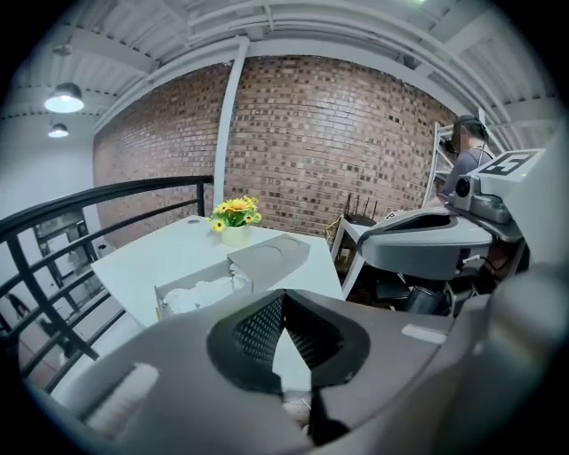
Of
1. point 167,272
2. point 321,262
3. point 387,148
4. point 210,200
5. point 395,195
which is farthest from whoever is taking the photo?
point 210,200

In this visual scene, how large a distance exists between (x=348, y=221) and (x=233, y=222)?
3.083 feet

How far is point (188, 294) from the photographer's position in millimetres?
257

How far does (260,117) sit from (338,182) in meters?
0.977

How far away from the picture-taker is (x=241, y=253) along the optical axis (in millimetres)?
355

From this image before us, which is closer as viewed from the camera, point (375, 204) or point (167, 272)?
point (167, 272)

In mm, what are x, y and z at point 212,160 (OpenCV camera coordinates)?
(-782, -720, 1270)

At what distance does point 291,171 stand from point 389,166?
990 mm

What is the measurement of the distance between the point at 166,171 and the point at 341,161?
2113 millimetres

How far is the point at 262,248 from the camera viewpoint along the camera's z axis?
0.400m

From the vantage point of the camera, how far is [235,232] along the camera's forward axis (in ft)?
1.605

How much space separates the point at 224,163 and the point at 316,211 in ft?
3.276

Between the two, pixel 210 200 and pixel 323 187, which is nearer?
pixel 323 187

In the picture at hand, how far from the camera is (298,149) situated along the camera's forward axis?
114.3cm

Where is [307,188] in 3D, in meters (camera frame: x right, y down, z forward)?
(0.219, -0.363, 1.250)

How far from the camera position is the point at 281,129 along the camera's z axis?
109.6 cm

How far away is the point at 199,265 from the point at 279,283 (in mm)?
256

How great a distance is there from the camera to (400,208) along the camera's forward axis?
46.08 inches

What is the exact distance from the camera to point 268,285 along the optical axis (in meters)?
0.329

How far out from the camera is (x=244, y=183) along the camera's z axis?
1.309 m

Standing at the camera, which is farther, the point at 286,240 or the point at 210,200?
the point at 210,200

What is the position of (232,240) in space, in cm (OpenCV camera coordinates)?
(-19.9, 5.3, 49.7)

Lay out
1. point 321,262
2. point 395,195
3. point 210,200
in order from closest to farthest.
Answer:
point 321,262, point 395,195, point 210,200
